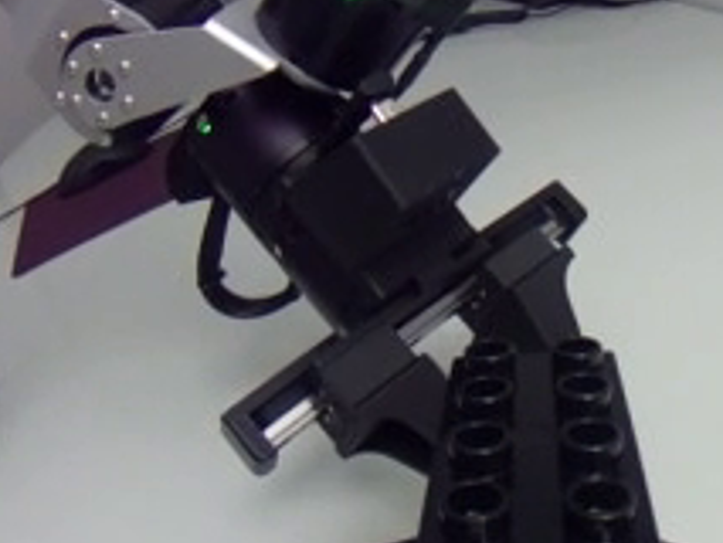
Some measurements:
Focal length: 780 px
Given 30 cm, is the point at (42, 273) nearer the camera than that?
no

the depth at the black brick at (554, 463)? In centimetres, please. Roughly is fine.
about 11 cm

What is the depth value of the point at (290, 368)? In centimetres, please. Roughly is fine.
about 26 cm

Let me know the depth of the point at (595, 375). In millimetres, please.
about 130 mm

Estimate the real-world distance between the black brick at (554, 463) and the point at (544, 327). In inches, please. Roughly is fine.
about 6 in

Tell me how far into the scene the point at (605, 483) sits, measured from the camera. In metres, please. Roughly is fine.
about 0.10 m

